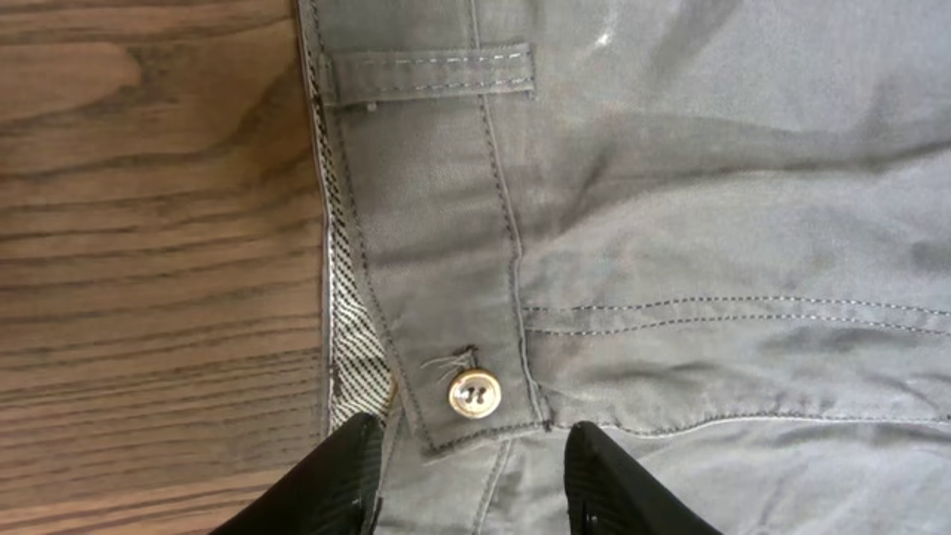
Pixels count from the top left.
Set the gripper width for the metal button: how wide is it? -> 1.6 centimetres.
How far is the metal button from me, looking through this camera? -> 15.0 centimetres.
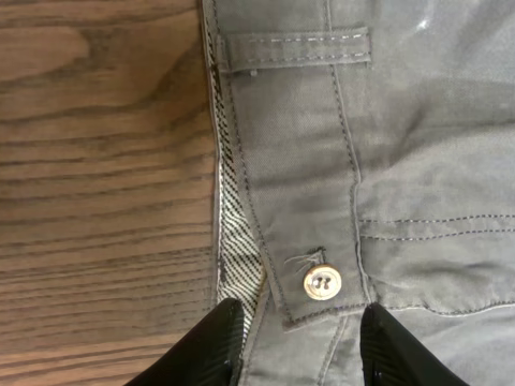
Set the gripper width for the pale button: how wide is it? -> 1.6 centimetres.
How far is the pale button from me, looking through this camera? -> 14.9 centimetres.
